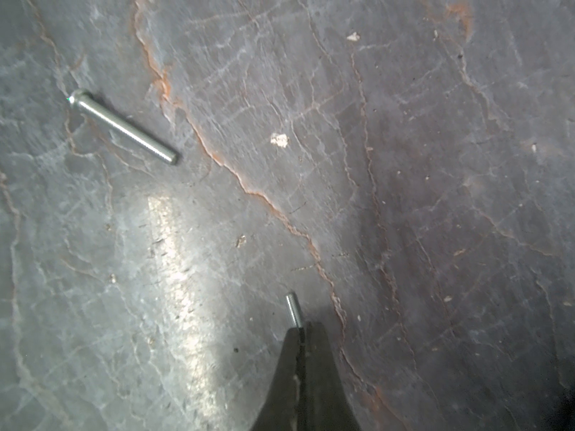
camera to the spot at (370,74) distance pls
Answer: 11.3 centimetres
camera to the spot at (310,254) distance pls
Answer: 11.1 centimetres
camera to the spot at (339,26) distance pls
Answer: 11.2 centimetres
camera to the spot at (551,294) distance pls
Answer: 11.7 centimetres
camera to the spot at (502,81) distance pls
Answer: 11.7 centimetres
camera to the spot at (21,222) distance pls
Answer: 10.7 centimetres
